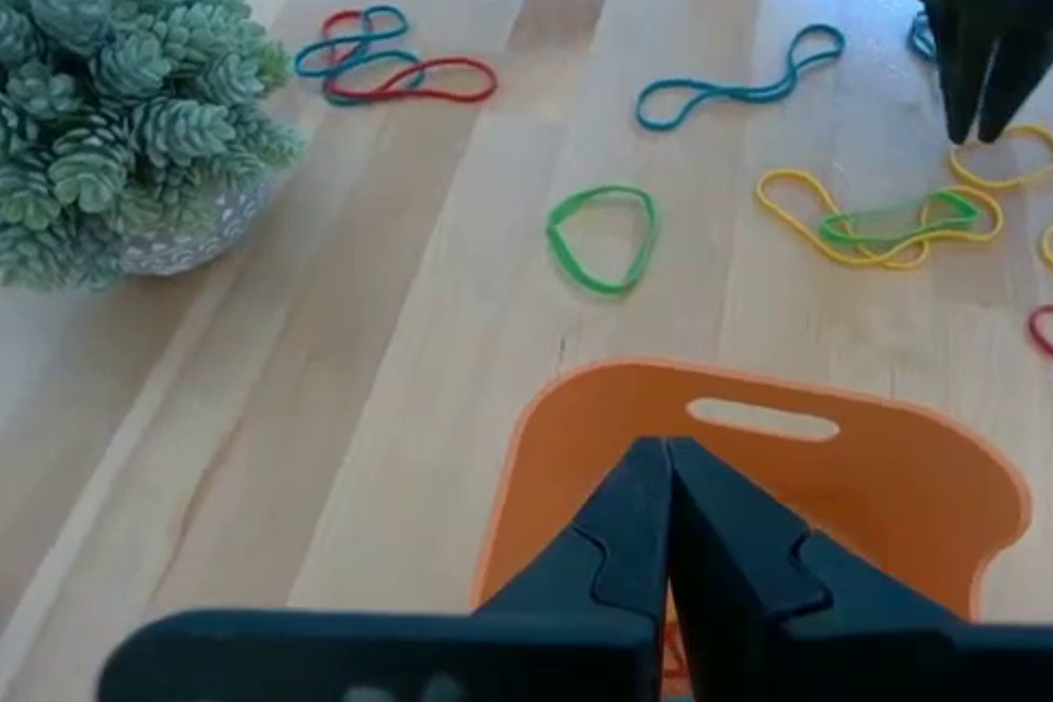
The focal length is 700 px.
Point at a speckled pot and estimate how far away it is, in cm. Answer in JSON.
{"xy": [165, 253], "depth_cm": 29.2}
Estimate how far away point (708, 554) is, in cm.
7.7
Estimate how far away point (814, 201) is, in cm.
34.8
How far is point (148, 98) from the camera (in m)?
0.235
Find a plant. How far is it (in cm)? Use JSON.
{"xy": [83, 68], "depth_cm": 22.7}
